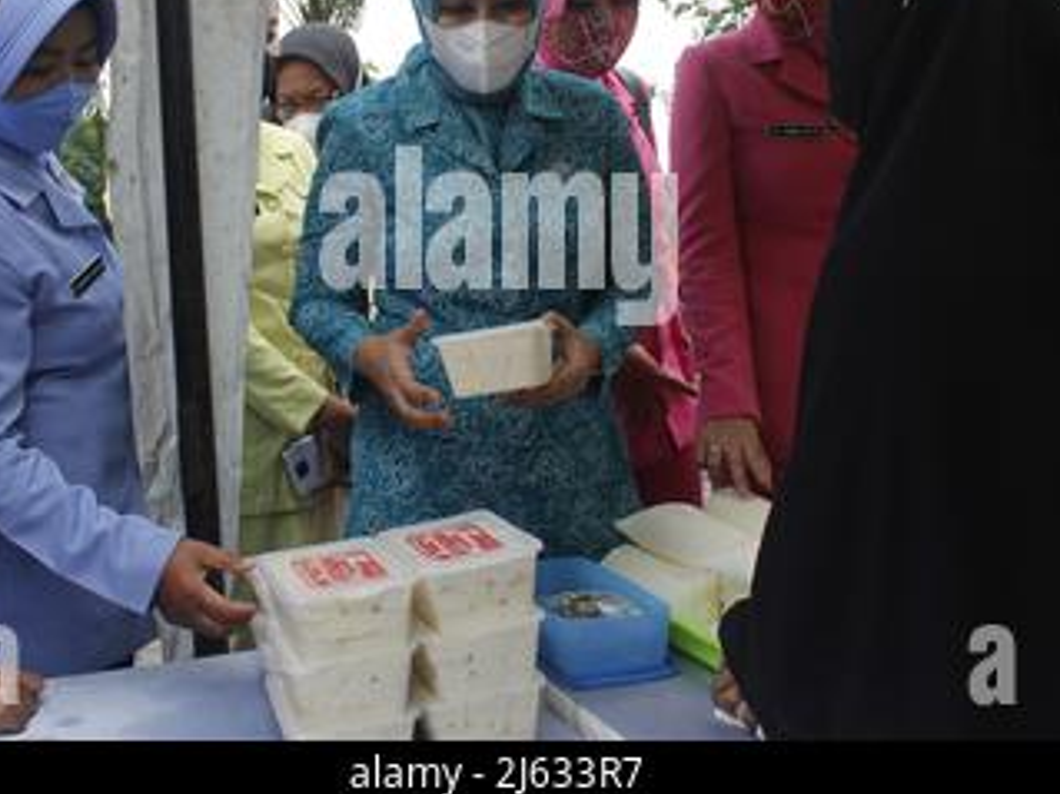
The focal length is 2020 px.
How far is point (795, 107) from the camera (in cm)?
269.9
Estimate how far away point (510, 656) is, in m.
1.982
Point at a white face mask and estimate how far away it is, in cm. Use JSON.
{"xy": [483, 51], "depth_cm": 240.9}
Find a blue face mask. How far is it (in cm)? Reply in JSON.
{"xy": [34, 117], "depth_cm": 232.7}
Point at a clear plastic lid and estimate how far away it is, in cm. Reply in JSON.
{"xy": [333, 573], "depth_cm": 197.9}
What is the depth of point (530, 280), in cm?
238.4
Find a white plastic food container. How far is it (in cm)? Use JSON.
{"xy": [466, 569], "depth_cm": 195.8}
